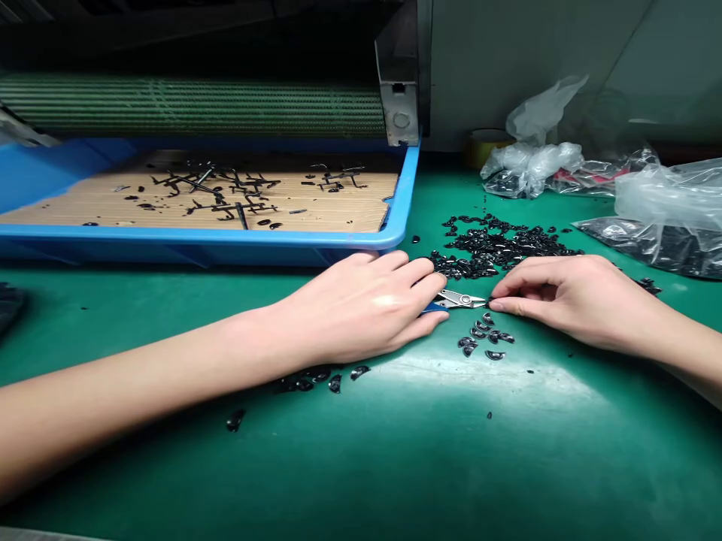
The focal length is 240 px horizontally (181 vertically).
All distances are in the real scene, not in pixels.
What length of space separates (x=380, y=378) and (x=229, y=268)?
0.227 m

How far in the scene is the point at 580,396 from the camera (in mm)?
143

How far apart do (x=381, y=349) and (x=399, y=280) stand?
6.7 centimetres

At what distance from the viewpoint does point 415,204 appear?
1.134 feet

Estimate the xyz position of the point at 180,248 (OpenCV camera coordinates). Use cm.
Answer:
(-17.5, -3.0, 30.4)

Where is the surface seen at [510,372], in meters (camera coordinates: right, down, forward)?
(0.116, 0.108, 0.167)

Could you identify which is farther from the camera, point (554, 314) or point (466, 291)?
point (466, 291)

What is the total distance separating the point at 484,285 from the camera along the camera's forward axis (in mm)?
226

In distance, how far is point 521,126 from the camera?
0.331 m

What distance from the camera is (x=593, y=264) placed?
13.0cm

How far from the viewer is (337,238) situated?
208mm

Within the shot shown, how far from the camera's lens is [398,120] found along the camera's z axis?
0.288 m

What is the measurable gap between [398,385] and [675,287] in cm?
32.8

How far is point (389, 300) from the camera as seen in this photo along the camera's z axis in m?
0.167

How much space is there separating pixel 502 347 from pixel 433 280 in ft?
0.319

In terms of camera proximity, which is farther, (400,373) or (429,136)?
(429,136)

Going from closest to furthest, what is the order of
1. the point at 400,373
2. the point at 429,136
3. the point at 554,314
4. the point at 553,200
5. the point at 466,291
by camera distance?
the point at 554,314, the point at 400,373, the point at 466,291, the point at 553,200, the point at 429,136

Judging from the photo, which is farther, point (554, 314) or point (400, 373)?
point (400, 373)

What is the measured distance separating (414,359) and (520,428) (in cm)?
9.4

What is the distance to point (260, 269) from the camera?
0.304m

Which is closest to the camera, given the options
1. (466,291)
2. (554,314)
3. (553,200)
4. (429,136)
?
(554,314)

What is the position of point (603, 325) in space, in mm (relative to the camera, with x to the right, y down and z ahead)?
(155, 48, 122)

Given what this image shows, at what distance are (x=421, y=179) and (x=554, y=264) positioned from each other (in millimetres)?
335
